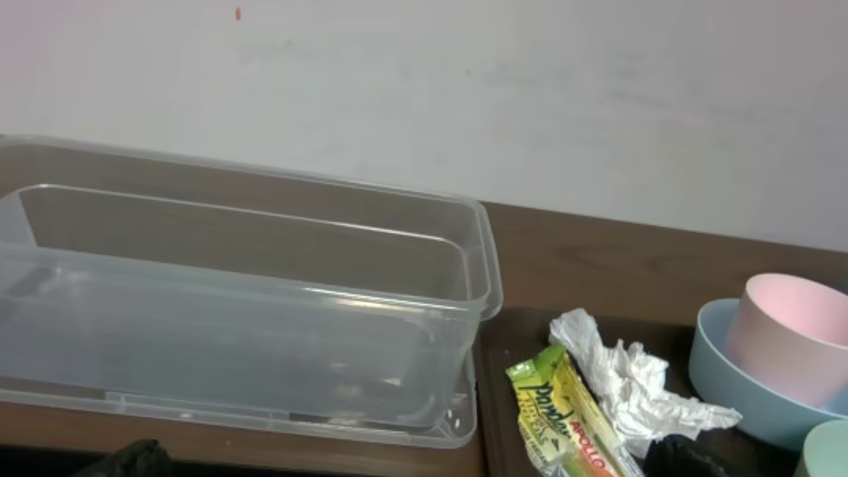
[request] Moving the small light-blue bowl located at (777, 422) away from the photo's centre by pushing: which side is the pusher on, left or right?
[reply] left
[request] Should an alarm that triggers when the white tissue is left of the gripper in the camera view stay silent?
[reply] yes
